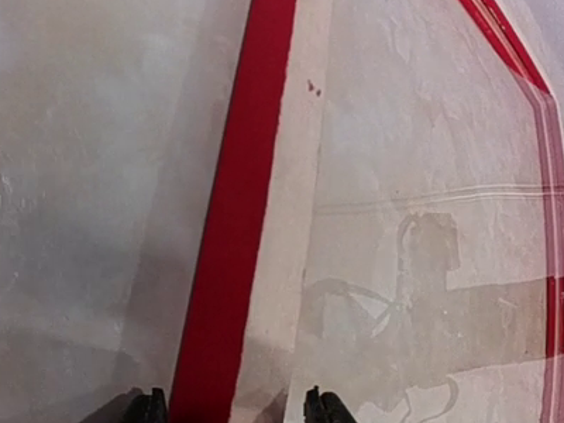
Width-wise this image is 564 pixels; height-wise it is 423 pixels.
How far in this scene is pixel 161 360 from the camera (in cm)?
10.4

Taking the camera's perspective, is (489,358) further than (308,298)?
Yes

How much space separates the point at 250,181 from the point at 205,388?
4.8 cm

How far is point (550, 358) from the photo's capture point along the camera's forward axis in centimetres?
32.8

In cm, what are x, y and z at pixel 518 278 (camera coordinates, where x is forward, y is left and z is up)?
(28.9, -14.8, -4.4)

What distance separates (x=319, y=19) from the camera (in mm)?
137

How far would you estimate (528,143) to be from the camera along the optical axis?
14.02 inches

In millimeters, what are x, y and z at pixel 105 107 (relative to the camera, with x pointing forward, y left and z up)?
(101, 38, 22)

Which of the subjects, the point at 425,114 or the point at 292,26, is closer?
the point at 292,26

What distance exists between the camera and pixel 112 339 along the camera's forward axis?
96 mm

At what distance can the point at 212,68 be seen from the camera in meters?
0.13

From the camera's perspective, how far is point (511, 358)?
266mm

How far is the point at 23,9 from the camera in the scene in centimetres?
8.8

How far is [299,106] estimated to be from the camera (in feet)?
0.40

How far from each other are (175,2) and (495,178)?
0.737ft

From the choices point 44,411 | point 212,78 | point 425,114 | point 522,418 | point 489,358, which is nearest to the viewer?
point 44,411

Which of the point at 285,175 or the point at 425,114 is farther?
the point at 425,114

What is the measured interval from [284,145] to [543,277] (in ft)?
1.00

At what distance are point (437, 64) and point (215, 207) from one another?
0.563ft

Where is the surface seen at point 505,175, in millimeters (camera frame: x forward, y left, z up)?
(294, -141, 20)

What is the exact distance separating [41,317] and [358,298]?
0.10m

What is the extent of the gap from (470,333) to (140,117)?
18.6 centimetres

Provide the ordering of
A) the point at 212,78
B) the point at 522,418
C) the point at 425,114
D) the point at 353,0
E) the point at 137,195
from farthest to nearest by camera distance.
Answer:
the point at 522,418 → the point at 425,114 → the point at 353,0 → the point at 212,78 → the point at 137,195
